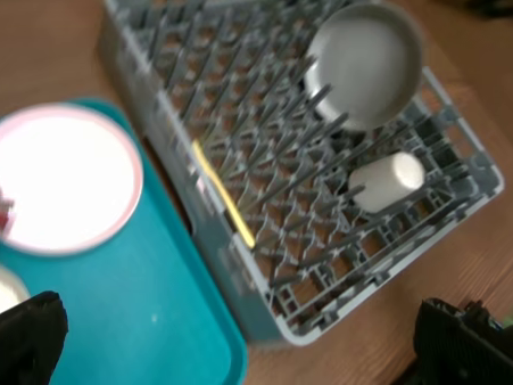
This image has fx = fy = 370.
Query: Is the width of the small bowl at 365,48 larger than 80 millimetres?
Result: yes
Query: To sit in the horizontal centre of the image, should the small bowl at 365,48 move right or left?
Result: left
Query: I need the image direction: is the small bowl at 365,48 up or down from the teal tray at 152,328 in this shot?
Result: up
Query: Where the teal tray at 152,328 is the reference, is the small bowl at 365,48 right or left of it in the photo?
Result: right
